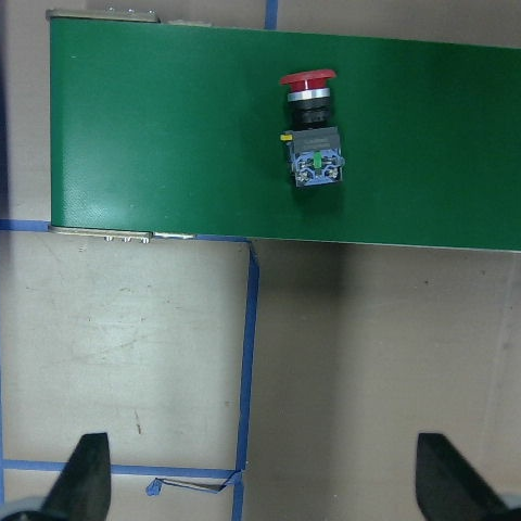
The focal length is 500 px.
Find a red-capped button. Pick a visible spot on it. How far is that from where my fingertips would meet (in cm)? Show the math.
Where the fingertips would meet: at (267, 443), depth ≈ 16.0 cm
Red-capped button: at (306, 80), depth ≈ 35.7 cm
Forward = object depth − fingertip depth = 35.7 − 16.0 = 19.7 cm
Right of the fingertips ≈ 4.3 cm
Down from the fingertips ≈ -18.6 cm
Straight-line distance = √(forward² + right² + down²) = √(19.7² + 4.3² + (-18.6)²) = 27.4 cm
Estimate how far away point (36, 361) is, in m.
0.481
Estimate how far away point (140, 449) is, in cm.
49.9
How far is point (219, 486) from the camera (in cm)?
50.6
